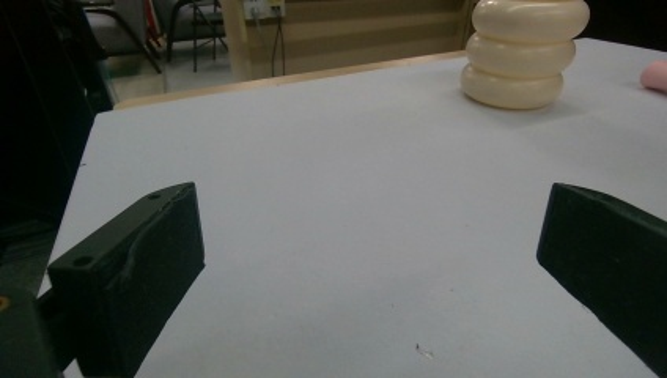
From where the picture was taken, the spot at (656, 129) is about 316 mm away.
In camera coordinates, the spot at (244, 87) has a depth of 482 mm.
Along the camera's viewing axis, the spot at (104, 103) is 1300 mm out.
For the spot at (523, 304) versus the spot at (164, 21), closer to the camera is the spot at (523, 304).
